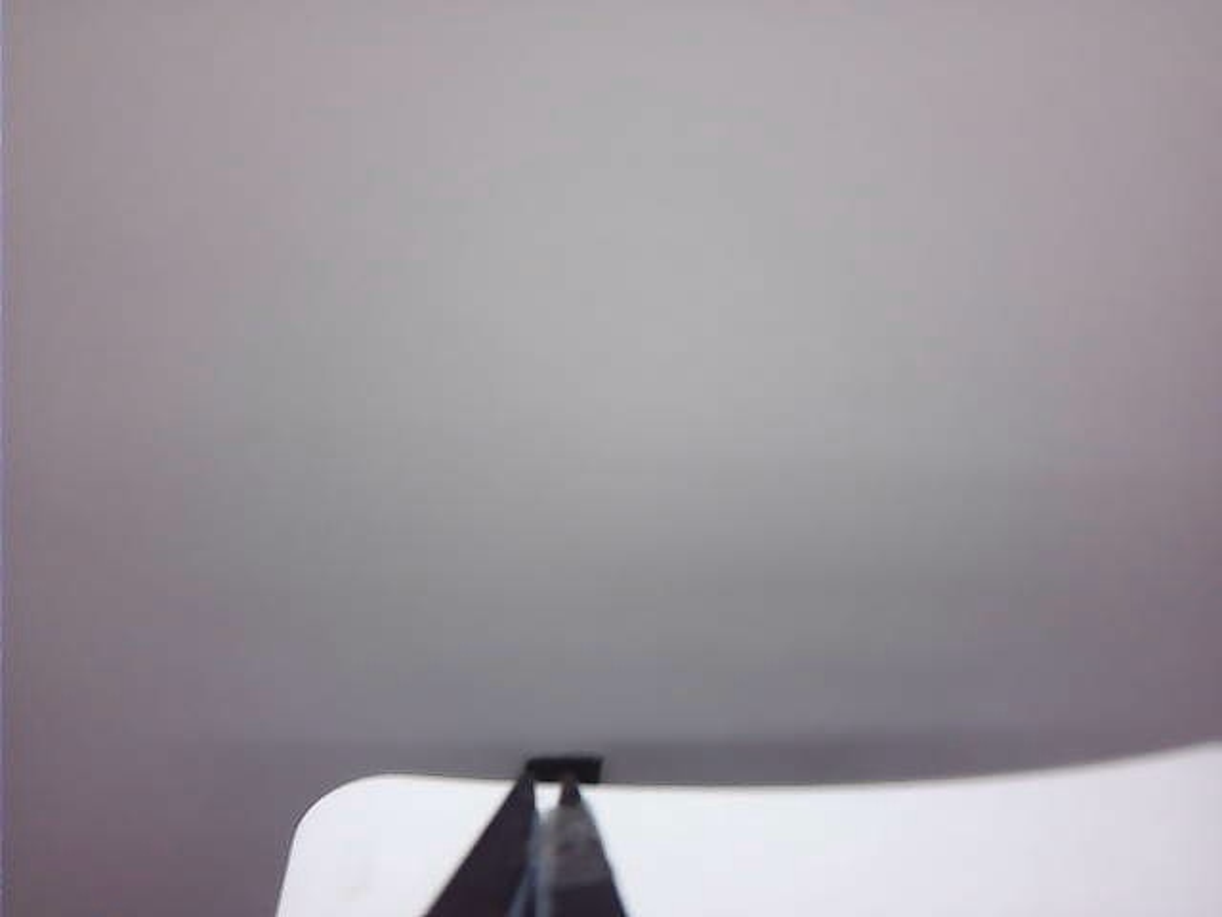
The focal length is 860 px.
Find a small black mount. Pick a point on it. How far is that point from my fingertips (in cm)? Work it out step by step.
Where the fingertips would meet: at (542, 808), depth ≈ 9.5 cm
Small black mount: at (554, 768), depth ≈ 99.5 cm
Ahead = object depth − fingertip depth = 99.5 − 9.5 = 90.0 cm
Right of the fingertips ≈ -7.4 cm
Down from the fingertips ≈ 31.5 cm
Distance = √(ahead² + right² + down²) = √(90.0² + (-7.4)² + 31.5²) = 95.6 cm
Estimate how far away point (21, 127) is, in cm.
67.5
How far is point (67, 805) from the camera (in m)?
0.934
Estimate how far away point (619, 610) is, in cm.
92.2
